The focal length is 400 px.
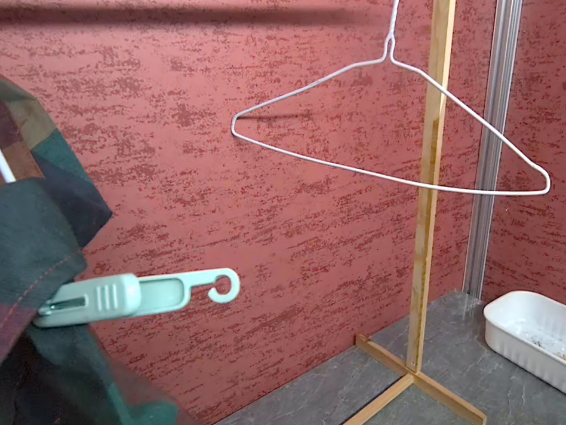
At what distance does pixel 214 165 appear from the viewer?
540 millimetres

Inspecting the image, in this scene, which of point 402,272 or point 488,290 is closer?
point 402,272

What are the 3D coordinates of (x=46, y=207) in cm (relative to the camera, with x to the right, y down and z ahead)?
(-9.3, -0.1, 17.5)

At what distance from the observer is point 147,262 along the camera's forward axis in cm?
52.5

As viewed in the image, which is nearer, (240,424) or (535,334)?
(240,424)

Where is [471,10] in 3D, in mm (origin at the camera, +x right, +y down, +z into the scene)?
(347, -342, 728)

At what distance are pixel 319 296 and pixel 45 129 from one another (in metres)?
0.504

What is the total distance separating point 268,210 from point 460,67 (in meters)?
0.464

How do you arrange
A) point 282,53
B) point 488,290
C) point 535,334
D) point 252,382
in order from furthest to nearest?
point 488,290 → point 535,334 → point 252,382 → point 282,53

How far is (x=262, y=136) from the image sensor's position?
56.5cm

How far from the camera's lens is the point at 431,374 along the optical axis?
67.7 centimetres

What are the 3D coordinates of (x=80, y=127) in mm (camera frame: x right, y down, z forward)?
(-205, -80, 457)

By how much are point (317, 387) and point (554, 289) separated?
1.780ft

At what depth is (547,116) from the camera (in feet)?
2.427

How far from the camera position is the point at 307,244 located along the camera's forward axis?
65.2 centimetres

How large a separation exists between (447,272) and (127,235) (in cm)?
69.2

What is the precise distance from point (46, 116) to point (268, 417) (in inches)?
20.27

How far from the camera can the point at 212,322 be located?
0.596 metres

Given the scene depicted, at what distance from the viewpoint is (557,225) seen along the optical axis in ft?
2.465

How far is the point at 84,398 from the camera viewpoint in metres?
0.162

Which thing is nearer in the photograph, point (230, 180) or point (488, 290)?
point (230, 180)

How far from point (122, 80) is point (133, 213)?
0.452 ft

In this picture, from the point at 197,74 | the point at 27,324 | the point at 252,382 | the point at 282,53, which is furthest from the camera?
the point at 252,382
